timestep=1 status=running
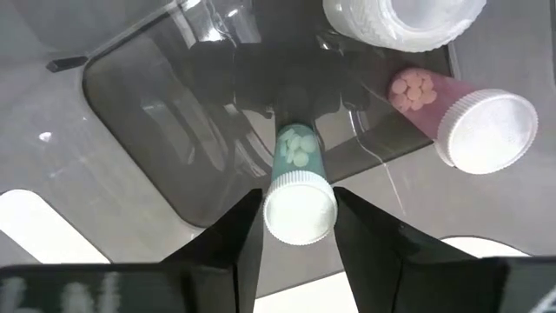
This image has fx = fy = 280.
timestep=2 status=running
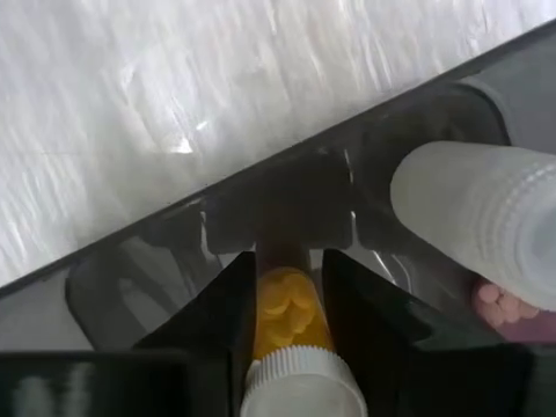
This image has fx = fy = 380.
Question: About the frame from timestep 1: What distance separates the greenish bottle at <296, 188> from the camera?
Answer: 3.6 in.

